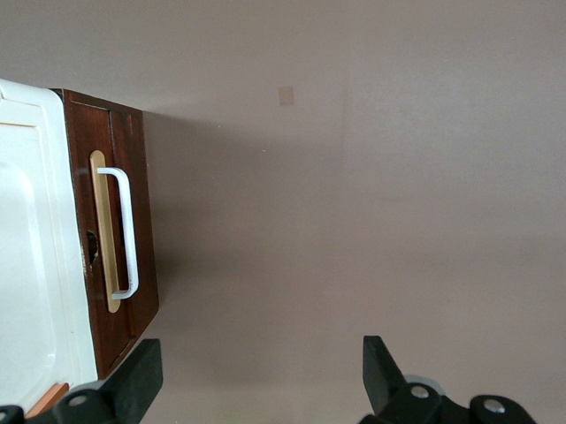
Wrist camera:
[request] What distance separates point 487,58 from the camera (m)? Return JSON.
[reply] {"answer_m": 0.531}
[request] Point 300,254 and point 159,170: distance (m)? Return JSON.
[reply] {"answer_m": 0.273}
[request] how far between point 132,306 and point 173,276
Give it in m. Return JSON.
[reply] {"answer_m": 0.108}
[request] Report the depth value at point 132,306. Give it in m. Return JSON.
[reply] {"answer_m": 0.500}
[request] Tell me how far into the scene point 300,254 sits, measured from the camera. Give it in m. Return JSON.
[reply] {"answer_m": 0.595}
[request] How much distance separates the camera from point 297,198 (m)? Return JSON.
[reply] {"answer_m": 0.573}
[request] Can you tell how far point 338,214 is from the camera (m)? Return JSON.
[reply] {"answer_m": 0.580}
